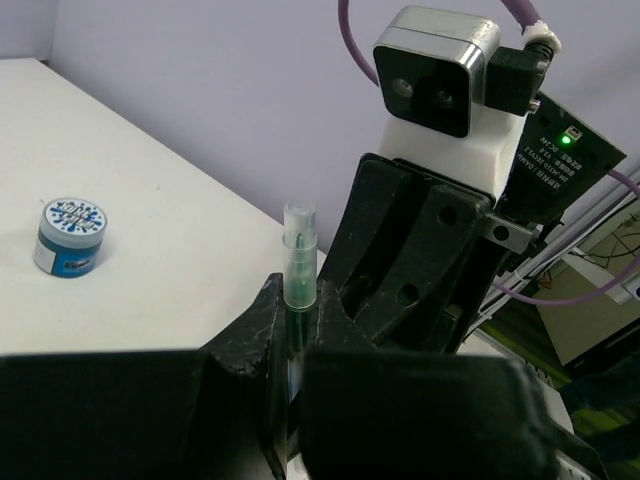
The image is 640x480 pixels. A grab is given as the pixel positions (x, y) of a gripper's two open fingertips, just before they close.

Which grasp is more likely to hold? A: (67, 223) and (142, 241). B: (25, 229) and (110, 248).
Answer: B

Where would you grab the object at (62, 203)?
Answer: [[27, 227], [111, 244]]

